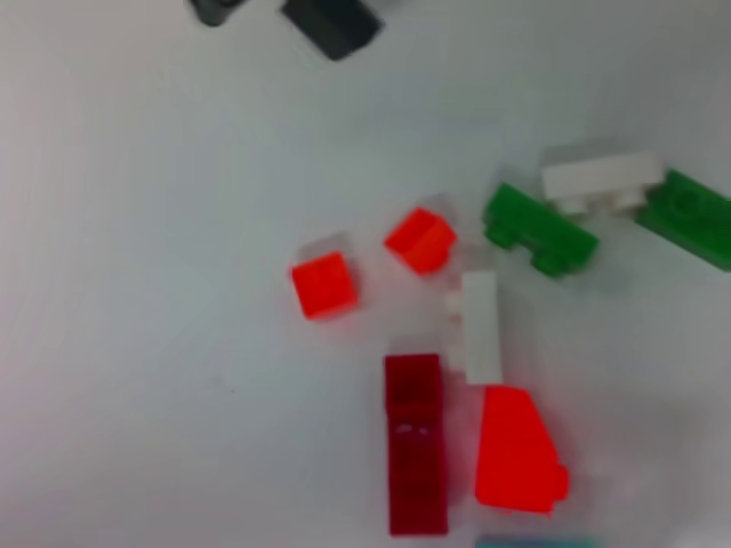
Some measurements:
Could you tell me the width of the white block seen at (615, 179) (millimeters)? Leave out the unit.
12
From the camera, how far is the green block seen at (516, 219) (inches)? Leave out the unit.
7.6
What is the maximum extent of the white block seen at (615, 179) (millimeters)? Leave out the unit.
32
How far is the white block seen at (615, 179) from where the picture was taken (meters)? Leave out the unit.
0.192
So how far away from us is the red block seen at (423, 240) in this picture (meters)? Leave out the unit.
0.194
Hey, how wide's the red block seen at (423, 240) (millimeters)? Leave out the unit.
17
